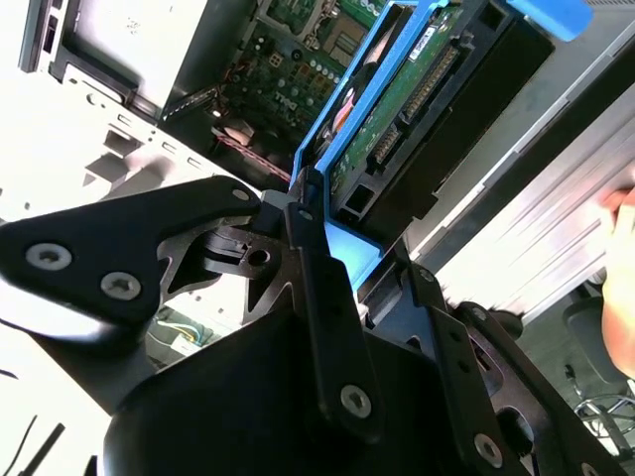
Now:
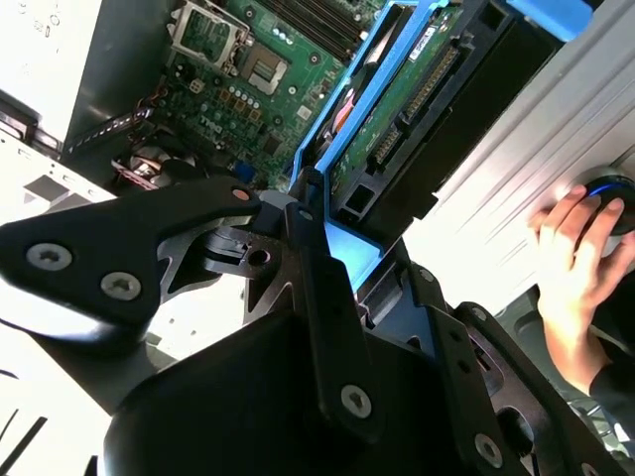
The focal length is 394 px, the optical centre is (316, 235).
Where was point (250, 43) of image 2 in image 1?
[335, 14]
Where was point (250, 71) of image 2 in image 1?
[332, 45]
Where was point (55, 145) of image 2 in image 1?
[152, 112]
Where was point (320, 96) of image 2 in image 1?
hidden
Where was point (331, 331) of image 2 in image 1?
on the gripper
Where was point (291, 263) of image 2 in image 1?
on the gripper
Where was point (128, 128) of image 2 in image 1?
[203, 104]
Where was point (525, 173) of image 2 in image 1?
[602, 151]
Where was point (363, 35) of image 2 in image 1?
hidden
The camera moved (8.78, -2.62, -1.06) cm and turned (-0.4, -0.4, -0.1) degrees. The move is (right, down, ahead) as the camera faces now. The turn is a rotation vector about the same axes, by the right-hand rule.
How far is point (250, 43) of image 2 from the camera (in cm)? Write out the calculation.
Match in image 1: (335, 14)
Lens distortion: small
Without the rotation = (335, 14) rotated by (0.4, 0.4, 0.1) degrees = (338, 10)
Disparity in x = 338 - 250 = 88 px
Pixels from centre = 338 - 316 = 22 px
Depth = (focal length * move right - pixels from centre * move ahead) / disparity = (394 * 8.78 - 22 * (-1.06)) / 88 = (3459.32 - (-23.32)) / 88 = 3482.64 / 88 = 39.6 cm
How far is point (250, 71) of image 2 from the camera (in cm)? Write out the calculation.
Match in image 1: (332, 45)
Lens distortion: small
Without the rotation = (332, 45) rotated by (0.4, 0.4, 0.1) degrees = (335, 42)
Disparity in x = 335 - 250 = 85 px
Pixels from centre = 335 - 316 = 19 px
Depth = (focal length * move right - pixels from centre * move ahead) / disparity = (394 * 8.78 - 19 * (-1.06)) / 85 = (3459.32 - (-20.14)) / 85 = 3479.46 / 85 = 40.9 cm
